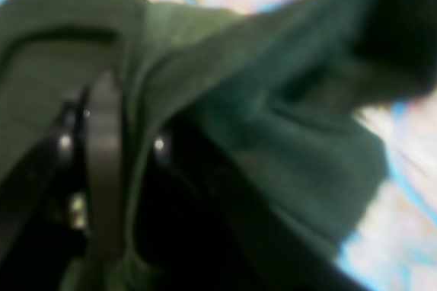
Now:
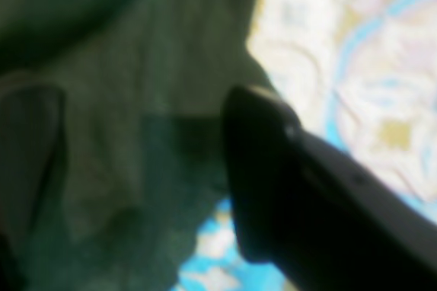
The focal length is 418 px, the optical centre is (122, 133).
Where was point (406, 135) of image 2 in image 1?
out of view
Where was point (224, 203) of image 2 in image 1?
hidden
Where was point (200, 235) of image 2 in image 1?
hidden
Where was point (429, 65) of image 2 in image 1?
out of view
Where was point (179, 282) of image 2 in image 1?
out of view
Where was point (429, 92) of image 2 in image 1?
out of view
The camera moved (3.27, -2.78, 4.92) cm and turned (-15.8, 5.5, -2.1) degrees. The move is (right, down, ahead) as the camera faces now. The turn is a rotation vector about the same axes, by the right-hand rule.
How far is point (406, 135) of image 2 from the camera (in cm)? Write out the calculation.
In image 1: out of view, so can't triangulate
Depth by eye ≈ 15.9 cm
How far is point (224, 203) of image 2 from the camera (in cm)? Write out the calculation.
In image 1: hidden, so can't triangulate
Depth by eye ≈ 17.8 cm
